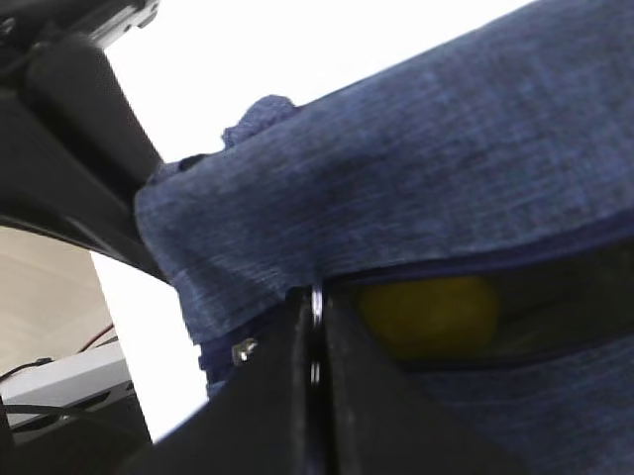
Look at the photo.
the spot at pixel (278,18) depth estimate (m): 0.394
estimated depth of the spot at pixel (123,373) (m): 0.781
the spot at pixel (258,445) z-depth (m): 0.060
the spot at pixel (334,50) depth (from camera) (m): 0.372
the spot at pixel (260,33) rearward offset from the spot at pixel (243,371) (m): 0.314
